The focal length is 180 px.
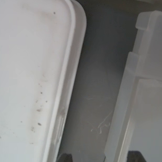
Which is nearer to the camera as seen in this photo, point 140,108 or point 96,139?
point 140,108

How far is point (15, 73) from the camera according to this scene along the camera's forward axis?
5.63 inches

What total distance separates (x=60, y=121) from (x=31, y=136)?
25mm

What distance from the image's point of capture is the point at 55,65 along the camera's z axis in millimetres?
130

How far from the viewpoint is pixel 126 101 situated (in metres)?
0.14

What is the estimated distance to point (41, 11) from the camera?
4.93 inches

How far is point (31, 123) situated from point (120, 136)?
2.92 inches

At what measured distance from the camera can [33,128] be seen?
148mm

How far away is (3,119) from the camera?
0.16m

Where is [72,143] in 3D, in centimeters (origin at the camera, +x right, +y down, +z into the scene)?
(-0.8, 5.8, 18.8)

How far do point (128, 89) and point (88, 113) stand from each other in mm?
53

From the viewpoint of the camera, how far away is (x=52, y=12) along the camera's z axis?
122 millimetres

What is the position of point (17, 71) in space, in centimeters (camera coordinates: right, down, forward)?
(-5.1, -0.8, 14.2)

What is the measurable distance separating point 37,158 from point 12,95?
0.171ft

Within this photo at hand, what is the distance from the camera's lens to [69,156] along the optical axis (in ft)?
0.30

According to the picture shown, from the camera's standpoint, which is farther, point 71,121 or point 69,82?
point 71,121

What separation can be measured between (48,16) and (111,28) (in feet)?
0.20

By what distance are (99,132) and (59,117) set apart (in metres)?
0.05

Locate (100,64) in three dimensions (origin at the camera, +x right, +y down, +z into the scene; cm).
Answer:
(1.9, -1.5, 16.5)

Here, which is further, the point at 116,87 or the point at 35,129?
the point at 116,87

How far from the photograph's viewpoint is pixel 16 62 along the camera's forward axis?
0.461ft
